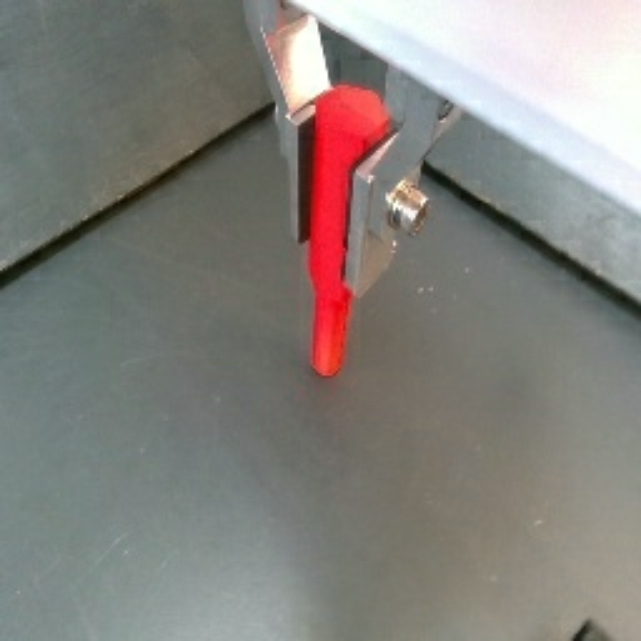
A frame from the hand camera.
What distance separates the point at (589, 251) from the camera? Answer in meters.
Roughly 0.216 m.
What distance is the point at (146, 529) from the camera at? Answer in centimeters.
Roughly 15.6 cm.
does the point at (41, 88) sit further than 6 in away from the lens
Yes.
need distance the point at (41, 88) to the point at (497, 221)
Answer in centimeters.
Roughly 27.7 cm.
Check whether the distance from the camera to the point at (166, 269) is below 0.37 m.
Yes.
